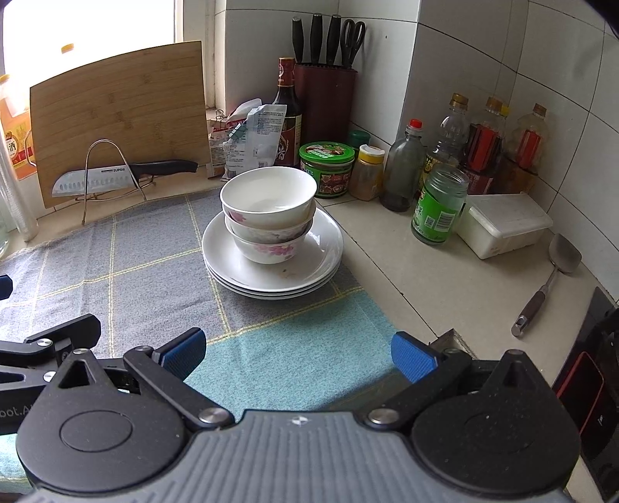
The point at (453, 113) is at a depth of 41.8 cm.
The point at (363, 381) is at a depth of 28.4 cm.
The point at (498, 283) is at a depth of 40.3 cm.
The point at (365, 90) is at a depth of 49.8 cm.
